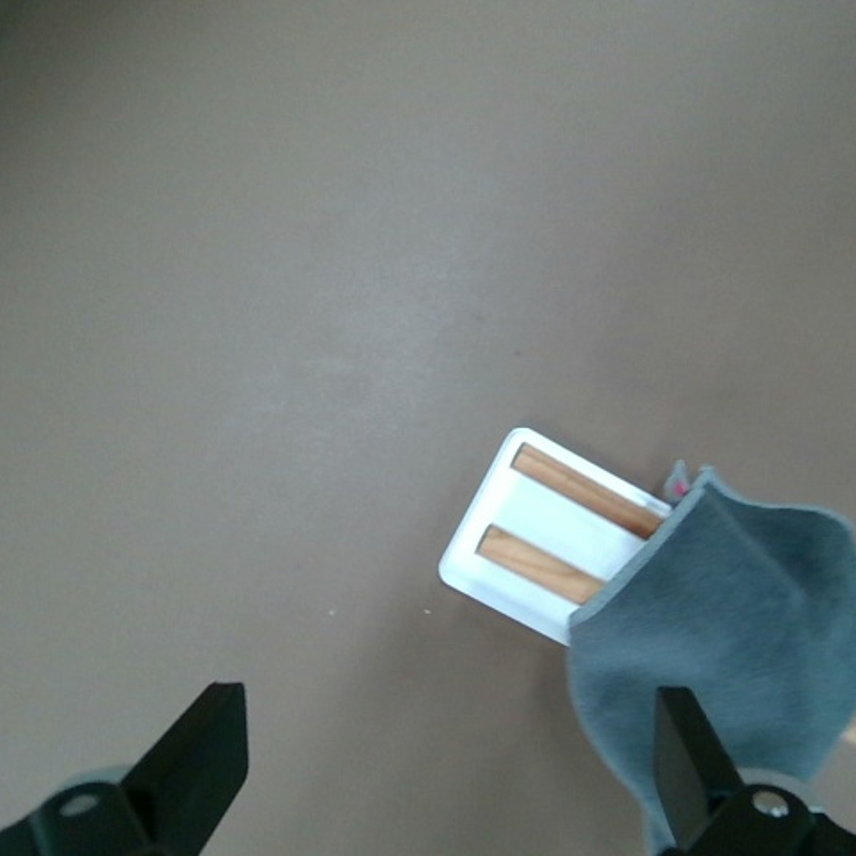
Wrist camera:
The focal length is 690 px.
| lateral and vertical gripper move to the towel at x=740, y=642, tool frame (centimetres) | right by 11.2, down by 3.6 |
